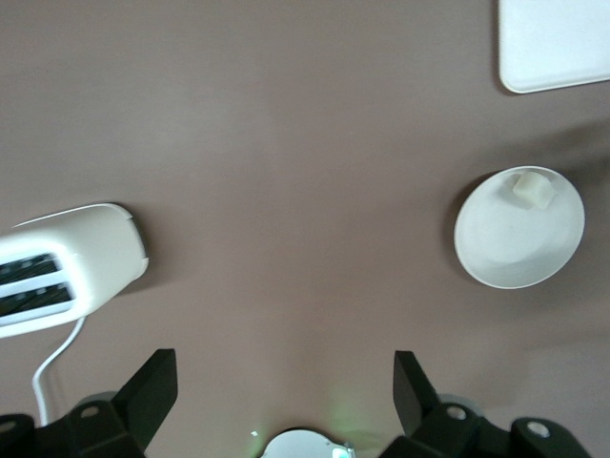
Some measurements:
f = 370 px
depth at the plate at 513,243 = 59.9cm
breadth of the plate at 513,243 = 20.0cm
